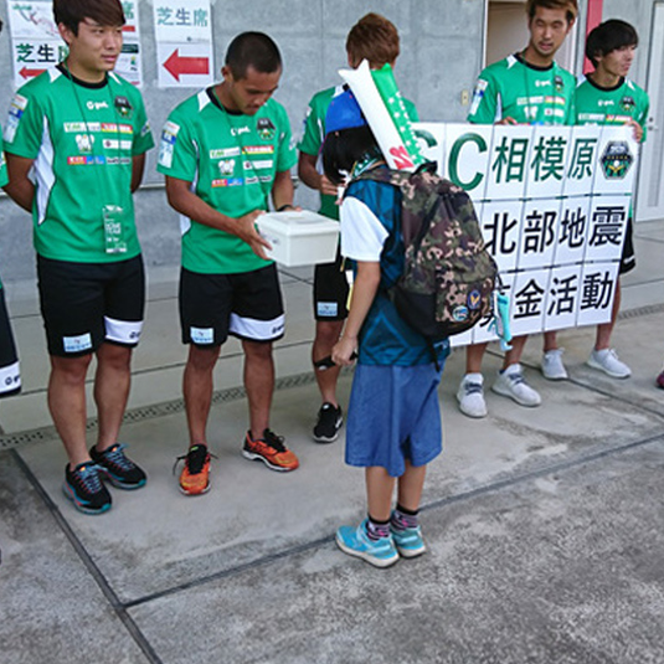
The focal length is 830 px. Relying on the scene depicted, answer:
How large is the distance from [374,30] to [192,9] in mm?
3373

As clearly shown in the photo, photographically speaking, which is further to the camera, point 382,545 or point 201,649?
point 382,545

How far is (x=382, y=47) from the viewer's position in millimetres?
3350

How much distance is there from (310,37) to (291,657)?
18.5ft

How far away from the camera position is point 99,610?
8.15ft

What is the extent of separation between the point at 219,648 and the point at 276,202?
5.76 feet

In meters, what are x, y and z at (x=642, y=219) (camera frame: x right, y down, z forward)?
(3.46, -1.26, 9.17)

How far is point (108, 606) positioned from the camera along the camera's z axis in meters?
2.50

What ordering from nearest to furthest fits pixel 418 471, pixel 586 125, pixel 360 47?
pixel 418 471
pixel 360 47
pixel 586 125

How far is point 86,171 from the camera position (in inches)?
113

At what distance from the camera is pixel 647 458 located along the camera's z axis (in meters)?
3.51

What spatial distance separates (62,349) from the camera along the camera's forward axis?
2.98 meters

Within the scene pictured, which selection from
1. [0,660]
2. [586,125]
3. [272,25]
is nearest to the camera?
[0,660]

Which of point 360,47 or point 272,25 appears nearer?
point 360,47

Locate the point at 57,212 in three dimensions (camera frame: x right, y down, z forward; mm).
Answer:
(-947, -412, 2858)

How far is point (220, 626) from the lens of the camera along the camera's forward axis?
2.41 meters

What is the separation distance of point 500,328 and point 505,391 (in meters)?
1.50

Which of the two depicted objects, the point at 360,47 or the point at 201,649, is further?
the point at 360,47

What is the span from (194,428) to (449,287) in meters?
1.41

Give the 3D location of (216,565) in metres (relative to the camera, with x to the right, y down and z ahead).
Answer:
(-0.38, 0.76, 2.72)

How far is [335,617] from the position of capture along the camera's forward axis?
2.46m

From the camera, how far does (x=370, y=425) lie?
2.56 metres

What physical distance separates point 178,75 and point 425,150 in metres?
3.34
